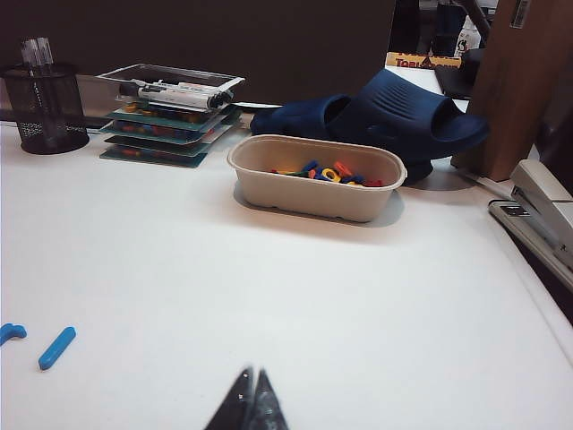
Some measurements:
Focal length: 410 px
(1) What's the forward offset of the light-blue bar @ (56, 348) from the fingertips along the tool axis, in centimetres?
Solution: 11.5
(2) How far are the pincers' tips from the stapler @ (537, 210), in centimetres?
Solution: 39.8
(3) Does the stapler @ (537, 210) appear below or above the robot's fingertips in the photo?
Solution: Above
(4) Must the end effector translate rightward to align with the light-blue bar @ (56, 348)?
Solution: No
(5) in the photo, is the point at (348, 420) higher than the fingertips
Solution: No
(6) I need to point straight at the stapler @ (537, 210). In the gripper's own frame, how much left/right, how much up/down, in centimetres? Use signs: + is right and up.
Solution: [24.5, -12.6]
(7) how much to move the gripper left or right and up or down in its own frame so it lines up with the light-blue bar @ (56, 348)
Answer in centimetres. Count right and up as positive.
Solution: [-14.5, -13.0]
